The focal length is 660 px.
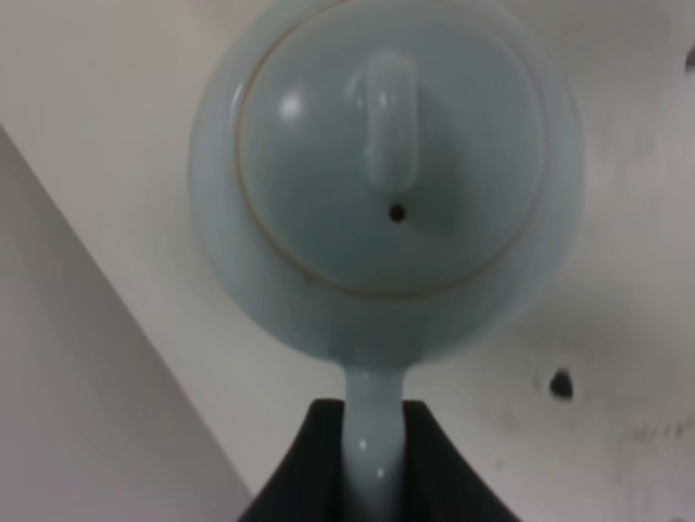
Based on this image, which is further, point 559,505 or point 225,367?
point 225,367

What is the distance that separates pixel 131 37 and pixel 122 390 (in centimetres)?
19.8

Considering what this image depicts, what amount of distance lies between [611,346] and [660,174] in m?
0.059

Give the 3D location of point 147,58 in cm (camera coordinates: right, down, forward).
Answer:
(-8.0, -8.0, 25.6)

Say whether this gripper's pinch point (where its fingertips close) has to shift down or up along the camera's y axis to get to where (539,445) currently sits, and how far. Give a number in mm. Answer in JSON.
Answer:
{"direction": "down", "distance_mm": 36}

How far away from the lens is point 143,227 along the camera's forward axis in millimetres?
305

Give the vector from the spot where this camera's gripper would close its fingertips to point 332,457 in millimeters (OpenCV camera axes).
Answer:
(-7, -2, -26)

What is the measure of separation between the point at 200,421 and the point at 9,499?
0.319ft

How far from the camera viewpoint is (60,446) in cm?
34.6

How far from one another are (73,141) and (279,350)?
13.4 cm

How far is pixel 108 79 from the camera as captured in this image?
273 mm

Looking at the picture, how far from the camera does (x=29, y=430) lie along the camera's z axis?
34.0 centimetres

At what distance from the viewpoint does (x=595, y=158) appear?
0.188 meters

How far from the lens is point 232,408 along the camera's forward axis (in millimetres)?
331

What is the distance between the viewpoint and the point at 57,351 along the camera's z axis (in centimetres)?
35.6

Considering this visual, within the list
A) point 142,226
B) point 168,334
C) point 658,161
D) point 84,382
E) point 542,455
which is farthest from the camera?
point 84,382

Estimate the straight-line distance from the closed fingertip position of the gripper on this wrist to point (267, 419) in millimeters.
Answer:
207

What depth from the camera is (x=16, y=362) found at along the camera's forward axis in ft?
1.132

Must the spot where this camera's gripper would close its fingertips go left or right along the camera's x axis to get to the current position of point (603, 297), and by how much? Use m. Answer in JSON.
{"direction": "right", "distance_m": 0.074}

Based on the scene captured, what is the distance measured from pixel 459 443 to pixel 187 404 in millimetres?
159

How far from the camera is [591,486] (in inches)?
9.47

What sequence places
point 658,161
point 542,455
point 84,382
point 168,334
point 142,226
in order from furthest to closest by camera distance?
point 84,382 > point 168,334 > point 142,226 > point 542,455 > point 658,161

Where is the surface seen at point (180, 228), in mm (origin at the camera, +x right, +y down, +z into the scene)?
(-77, -16, 292)

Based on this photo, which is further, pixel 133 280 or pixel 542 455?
pixel 133 280

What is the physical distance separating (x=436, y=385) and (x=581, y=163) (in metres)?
0.104

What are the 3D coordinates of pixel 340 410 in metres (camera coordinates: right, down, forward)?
(-0.002, 0.025, 0.113)

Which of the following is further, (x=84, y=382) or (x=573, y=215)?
(x=84, y=382)
